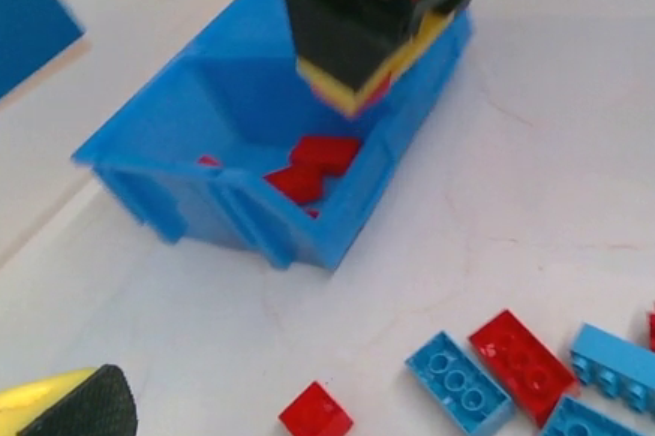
**If a vertical line swept across the image from left to right, which would it hit last: the light blue lego located at column 651, row 381 or the blue brick located at column 454, row 379?**
the light blue lego

**Counting sideways only, which of the blue brick located at column 454, row 379 or the light blue lego located at column 651, row 381 sits farther from the left side of the frame?**
the light blue lego

